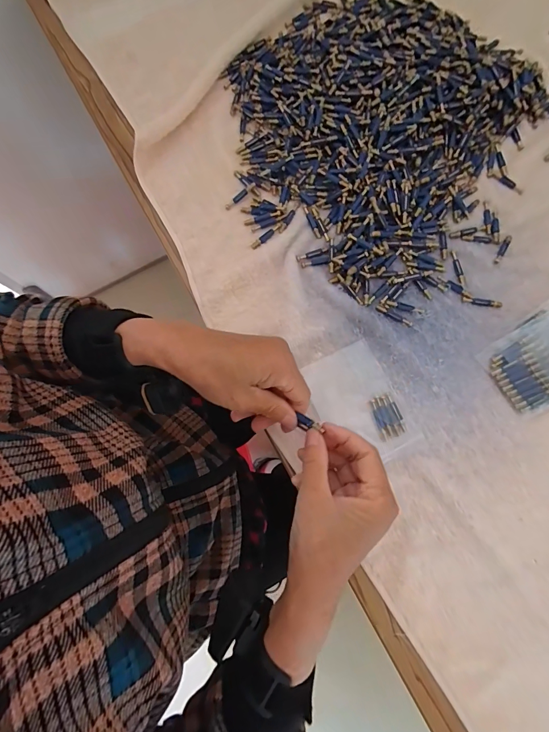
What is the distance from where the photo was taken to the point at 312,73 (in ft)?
1.347

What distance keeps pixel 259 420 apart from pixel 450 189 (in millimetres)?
324

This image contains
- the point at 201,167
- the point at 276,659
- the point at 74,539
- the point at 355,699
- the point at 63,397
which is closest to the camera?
the point at 74,539

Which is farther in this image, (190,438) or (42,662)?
(190,438)

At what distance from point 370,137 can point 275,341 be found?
11.16 inches

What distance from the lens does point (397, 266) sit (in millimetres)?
373

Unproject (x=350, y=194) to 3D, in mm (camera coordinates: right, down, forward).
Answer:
(81, -183, 380)

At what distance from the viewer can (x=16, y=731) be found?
14.4 cm

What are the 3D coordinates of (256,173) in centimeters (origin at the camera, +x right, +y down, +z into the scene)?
(-2.0, -21.6, 39.6)

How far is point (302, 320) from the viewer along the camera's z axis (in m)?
0.353

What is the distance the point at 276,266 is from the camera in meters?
0.371

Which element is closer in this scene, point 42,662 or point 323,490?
point 42,662

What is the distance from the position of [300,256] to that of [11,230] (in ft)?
3.225

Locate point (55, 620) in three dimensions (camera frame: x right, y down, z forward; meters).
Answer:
(-0.105, 0.122, 0.168)

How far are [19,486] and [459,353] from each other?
373 millimetres

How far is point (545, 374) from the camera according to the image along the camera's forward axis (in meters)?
0.337

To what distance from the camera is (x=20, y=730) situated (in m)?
0.145

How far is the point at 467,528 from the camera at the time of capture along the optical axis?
0.319m

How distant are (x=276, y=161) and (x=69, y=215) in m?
0.805

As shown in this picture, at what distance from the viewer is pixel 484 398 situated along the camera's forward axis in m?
0.347

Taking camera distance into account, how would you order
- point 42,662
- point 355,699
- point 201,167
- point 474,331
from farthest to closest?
1. point 355,699
2. point 201,167
3. point 474,331
4. point 42,662

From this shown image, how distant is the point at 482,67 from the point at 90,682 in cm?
62.7
